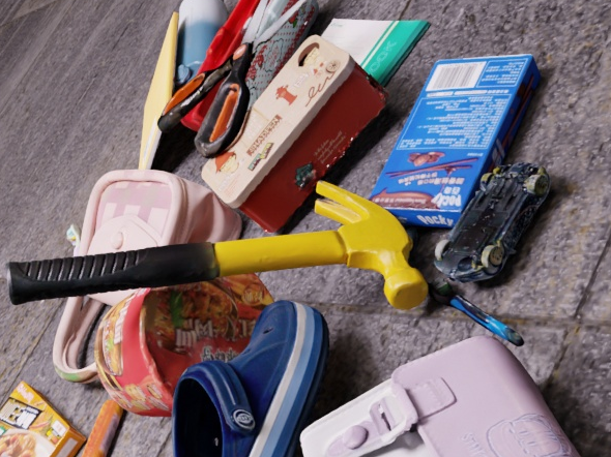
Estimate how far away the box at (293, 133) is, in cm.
88.0
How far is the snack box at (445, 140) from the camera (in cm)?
74.9
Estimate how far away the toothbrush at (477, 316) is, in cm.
61.5
